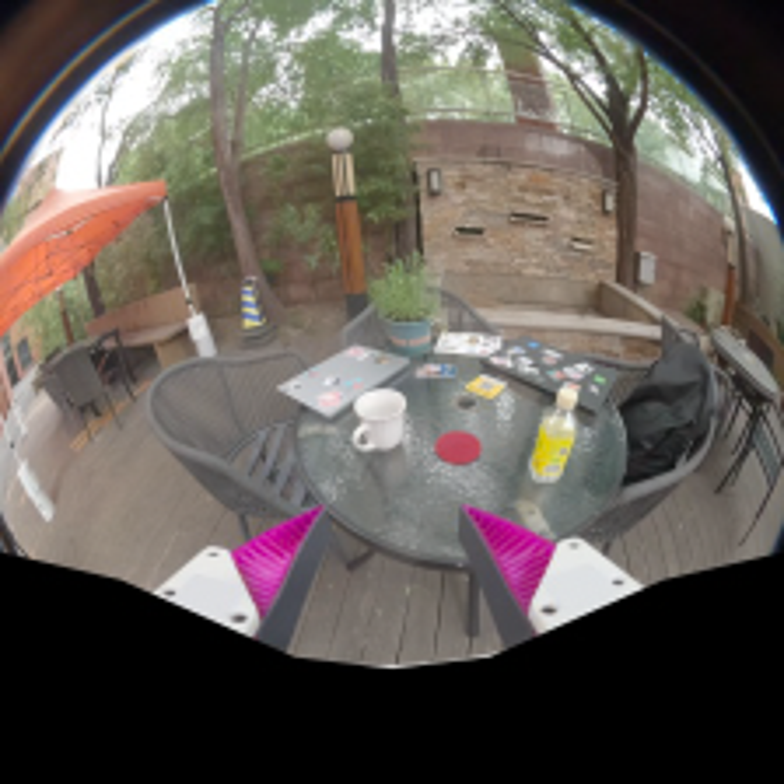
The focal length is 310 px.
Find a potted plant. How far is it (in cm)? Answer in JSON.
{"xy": [404, 299], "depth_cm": 83.3}
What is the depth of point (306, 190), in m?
2.739
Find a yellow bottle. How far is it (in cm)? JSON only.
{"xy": [558, 425], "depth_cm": 41.7}
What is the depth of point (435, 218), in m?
3.072
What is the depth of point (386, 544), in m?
0.419
